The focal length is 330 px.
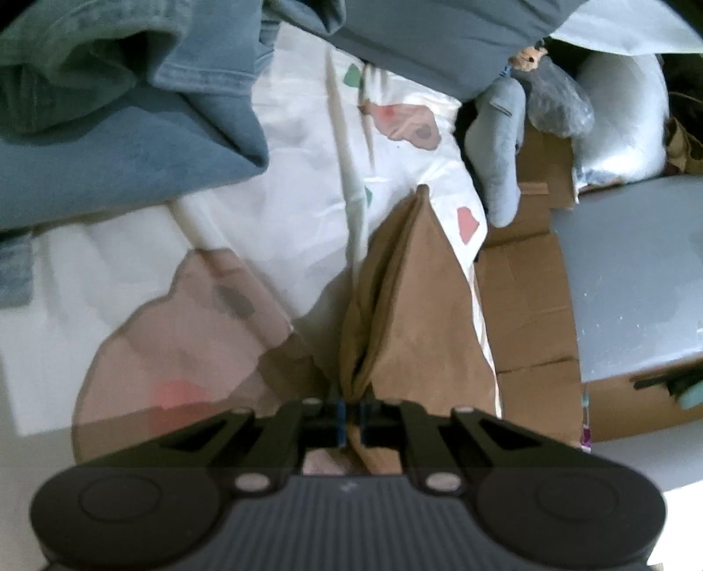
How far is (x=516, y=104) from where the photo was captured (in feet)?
1.447

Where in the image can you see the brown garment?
(413, 316)

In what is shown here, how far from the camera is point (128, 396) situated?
112mm

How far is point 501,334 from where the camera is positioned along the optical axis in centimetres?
70.8

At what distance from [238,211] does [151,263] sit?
0.220ft

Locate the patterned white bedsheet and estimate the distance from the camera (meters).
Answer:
[308, 176], 0.236 meters

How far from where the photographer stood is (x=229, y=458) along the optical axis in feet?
0.227

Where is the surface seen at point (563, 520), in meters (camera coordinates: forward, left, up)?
(0.037, -0.038, -0.038)

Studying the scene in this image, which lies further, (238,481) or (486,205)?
(486,205)

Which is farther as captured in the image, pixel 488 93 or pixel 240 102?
pixel 488 93

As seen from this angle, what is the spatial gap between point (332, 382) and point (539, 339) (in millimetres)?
632

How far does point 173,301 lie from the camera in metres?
0.140

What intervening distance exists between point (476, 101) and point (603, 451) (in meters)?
1.082

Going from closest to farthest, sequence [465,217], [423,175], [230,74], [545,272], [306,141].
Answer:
[230,74], [306,141], [423,175], [465,217], [545,272]

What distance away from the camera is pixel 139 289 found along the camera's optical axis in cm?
12.5

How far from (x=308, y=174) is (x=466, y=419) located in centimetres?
21.5

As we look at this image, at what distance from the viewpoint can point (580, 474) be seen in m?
0.048

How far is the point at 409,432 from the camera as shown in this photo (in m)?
0.077

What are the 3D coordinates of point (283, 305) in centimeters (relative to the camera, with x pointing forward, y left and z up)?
(20.1, 4.0, 0.0)
